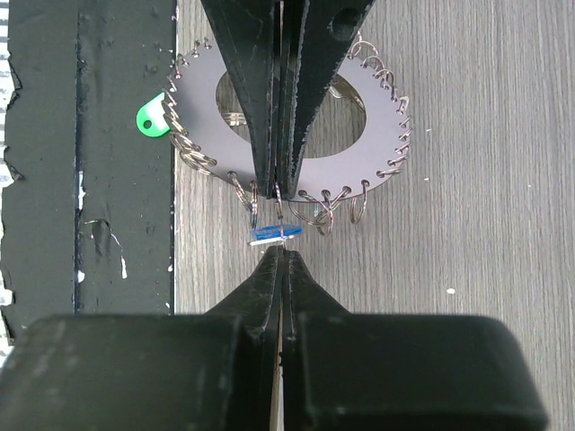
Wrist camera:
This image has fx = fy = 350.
[request] Point (371, 112) and point (559, 178): distance?
[A] 0.11 metres
[B] 0.17 metres
[C] 0.07 metres
[D] 0.26 metres
[reply] B
[request] ok so point (559, 178) and point (371, 112), which one is further away from the camera in this shot
[A] point (371, 112)
[B] point (559, 178)
[reply] B
[request] Distance of point (101, 42) relative to point (264, 157)?
[A] 0.65 metres
[B] 1.25 metres
[C] 0.18 metres
[D] 0.34 metres
[reply] C
